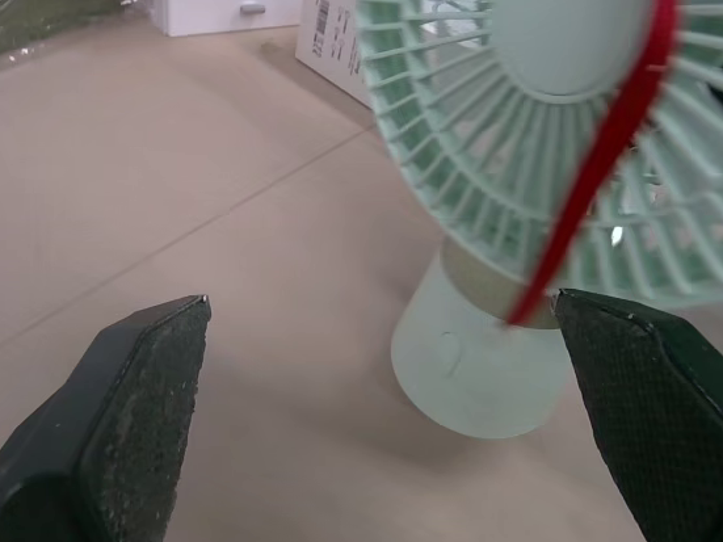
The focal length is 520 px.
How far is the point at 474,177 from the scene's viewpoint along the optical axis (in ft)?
0.532

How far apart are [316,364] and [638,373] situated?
202 millimetres

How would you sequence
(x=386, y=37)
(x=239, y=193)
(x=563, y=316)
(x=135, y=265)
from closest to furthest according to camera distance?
(x=563, y=316) < (x=386, y=37) < (x=135, y=265) < (x=239, y=193)

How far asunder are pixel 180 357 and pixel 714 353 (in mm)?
78

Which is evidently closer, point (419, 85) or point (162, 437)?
point (162, 437)

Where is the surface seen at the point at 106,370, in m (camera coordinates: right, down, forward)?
(-0.032, 0.013, 0.064)

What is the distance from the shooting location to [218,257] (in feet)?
0.990

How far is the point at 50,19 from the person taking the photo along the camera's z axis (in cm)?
39.3

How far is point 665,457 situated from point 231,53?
517 millimetres

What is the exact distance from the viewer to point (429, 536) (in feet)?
0.702

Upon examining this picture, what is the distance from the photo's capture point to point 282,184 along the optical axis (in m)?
0.368

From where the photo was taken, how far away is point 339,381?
259mm

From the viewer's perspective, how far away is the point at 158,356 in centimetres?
7.4

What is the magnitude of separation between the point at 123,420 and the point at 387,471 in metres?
0.187

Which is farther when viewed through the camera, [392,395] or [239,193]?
[239,193]

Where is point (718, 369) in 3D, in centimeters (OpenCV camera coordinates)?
(4.6, 1.3, 6.6)

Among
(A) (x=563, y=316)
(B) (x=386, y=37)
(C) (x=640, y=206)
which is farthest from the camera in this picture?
(B) (x=386, y=37)

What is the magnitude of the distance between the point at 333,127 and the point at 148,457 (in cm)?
39.9

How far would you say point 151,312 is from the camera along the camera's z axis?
0.086 m

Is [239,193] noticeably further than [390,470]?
Yes

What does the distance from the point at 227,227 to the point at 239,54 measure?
25.7 cm

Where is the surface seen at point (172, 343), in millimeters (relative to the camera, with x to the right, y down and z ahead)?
(-29, 11, 80)

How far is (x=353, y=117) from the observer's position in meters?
0.461
